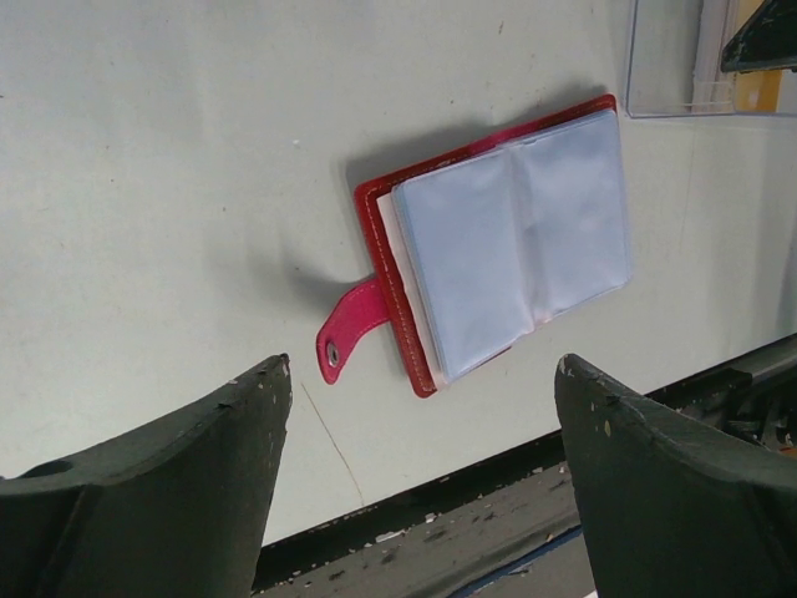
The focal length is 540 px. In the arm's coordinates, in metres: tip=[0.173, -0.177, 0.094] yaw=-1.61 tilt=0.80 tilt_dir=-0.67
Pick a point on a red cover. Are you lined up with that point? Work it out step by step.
Red cover: pixel (377, 187)
Going straight down, the gripper lands at: (311, 301)
Offset right in the image ≈ 0.027 m
Offset up in the image ≈ 0.046 m
Image right, in the arm's axes = (cos(yaw), sin(yaw)) = (cos(-1.61), sin(-1.61)) = (-0.039, -0.999)
Image up, in the arm's axes = (-sin(yaw), cos(yaw)) = (0.999, -0.039)
Move = offset right · image right + offset up · image up = 0.027 · (-0.039, -0.999) + 0.046 · (0.999, -0.039) = (0.045, -0.029) m
Target = tip + move = (0.173, -0.177) + (0.045, -0.029) = (0.218, -0.206) m
Distance to move = √(0.045² + (-0.029)²) = 0.054 m
Lined up (within 0.02 m)? 0.054 ≥ 0.02, so no
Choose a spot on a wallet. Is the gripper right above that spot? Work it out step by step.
Wallet: pixel (495, 223)
Going straight down, the gripper lands at: (311, 301)
Offset right in the image ≈ 0.085 m
Offset up in the image ≈ 0.028 m
Image right, in the arm's axes = (cos(yaw), sin(yaw)) = (cos(-1.61), sin(-1.61)) = (-0.039, -0.999)
Image up, in the arm's axes = (-sin(yaw), cos(yaw)) = (0.999, -0.039)
Move = offset right · image right + offset up · image up = 0.085 · (-0.039, -0.999) + 0.028 · (0.999, -0.039) = (0.025, -0.086) m
Target = tip + move = (0.173, -0.177) + (0.025, -0.086) = (0.198, -0.263) m
Distance to move = √(0.025² + (-0.086)²) = 0.090 m
Lined up (within 0.02 m)? 0.090 ≥ 0.02, so no
